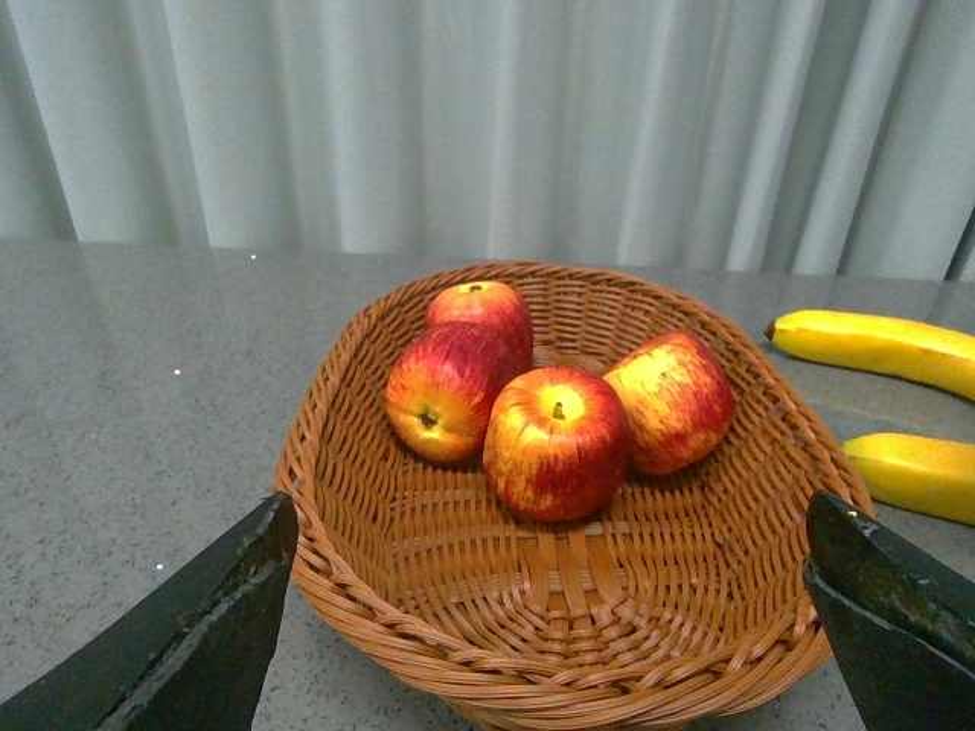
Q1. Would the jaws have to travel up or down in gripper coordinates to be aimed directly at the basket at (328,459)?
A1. down

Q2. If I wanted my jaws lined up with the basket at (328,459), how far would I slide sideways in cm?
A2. left: 7.7 centimeters

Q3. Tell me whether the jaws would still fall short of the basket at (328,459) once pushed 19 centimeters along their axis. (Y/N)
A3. N

